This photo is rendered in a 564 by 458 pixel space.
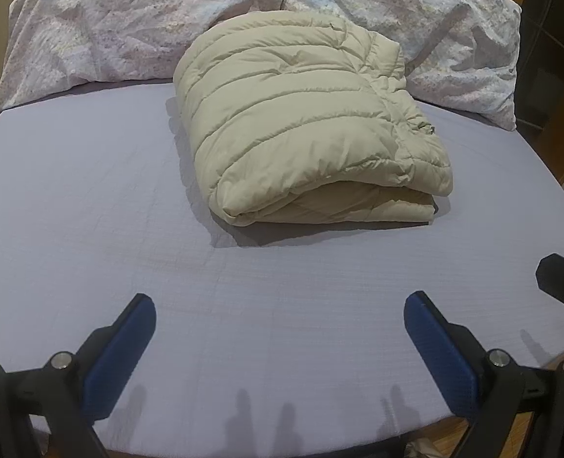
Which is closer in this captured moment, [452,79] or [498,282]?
[498,282]

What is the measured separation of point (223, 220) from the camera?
9.95 inches

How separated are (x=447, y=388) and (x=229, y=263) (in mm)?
205

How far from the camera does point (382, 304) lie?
0.806ft

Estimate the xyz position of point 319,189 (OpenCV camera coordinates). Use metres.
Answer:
(0.032, -0.035, 0.259)

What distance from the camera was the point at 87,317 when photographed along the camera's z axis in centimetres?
20.0

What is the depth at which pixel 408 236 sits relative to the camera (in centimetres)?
29.7

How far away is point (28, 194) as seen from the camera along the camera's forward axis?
26.2 centimetres

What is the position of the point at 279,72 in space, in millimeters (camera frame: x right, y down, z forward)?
(-3, -165, 288)

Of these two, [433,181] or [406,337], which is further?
[433,181]

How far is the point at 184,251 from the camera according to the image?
254 mm

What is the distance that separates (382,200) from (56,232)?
12.98 inches

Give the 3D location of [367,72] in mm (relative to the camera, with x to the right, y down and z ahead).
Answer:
(112, -202, 342)

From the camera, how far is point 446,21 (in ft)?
1.334

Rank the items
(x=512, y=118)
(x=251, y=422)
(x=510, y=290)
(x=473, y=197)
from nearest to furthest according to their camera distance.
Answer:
(x=251, y=422), (x=510, y=290), (x=473, y=197), (x=512, y=118)

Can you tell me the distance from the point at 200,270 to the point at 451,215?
294 millimetres

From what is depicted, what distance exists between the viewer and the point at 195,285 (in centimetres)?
23.6

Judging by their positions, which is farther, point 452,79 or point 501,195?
point 452,79

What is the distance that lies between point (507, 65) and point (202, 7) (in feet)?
2.280

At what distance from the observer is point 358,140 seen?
0.237m

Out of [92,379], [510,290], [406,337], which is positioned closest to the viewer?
[92,379]

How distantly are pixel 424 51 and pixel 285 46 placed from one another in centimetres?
33.8

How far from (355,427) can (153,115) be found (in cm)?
43.0
